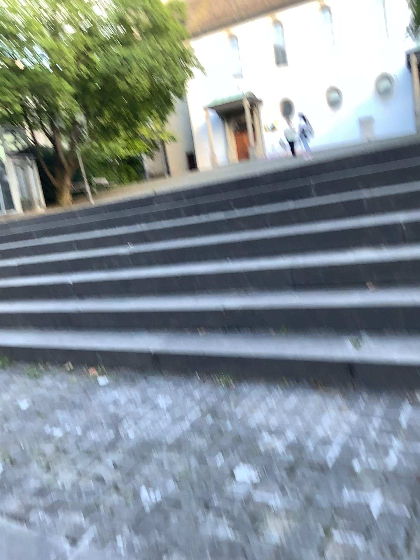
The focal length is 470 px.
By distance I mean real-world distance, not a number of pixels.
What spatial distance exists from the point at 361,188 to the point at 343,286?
4.09ft

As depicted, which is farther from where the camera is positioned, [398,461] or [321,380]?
[321,380]

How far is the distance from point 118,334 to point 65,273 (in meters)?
1.48

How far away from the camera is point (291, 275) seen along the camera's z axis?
2920 millimetres

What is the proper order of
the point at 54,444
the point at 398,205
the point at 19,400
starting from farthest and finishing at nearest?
the point at 398,205 > the point at 19,400 > the point at 54,444

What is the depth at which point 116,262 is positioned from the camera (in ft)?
13.8

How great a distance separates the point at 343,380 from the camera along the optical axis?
7.07 feet

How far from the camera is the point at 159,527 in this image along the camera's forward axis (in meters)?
1.44

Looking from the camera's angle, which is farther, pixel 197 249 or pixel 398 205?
pixel 197 249

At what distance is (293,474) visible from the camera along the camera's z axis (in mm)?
1586

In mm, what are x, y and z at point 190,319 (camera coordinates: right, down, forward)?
(-120, 292, 2994)

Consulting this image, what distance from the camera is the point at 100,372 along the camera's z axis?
3000 mm

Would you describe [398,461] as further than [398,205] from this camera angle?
No

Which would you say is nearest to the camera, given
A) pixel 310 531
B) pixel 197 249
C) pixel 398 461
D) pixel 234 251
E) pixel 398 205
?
pixel 310 531

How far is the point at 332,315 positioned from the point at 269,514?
1.26m

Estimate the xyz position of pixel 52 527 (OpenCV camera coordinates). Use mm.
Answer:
(-511, 827, 1521)

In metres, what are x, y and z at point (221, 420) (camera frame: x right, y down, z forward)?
(0.05, 0.65, 2.08)

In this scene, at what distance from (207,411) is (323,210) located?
6.34ft

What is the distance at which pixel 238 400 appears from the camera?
226 cm

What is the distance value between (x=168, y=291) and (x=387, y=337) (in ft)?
5.47

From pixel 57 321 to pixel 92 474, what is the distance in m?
2.04

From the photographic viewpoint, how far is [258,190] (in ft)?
14.1

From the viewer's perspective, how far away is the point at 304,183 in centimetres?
400
